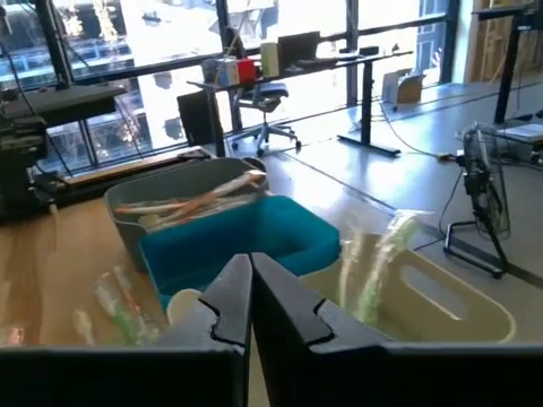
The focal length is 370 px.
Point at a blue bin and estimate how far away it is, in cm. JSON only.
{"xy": [272, 226], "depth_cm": 45.5}
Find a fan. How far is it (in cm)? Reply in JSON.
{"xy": [477, 158], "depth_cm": 159.4}
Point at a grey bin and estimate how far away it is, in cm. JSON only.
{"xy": [188, 181], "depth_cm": 56.6}
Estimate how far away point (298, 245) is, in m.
0.44
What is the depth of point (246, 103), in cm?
335.4
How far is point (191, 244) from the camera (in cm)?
43.0
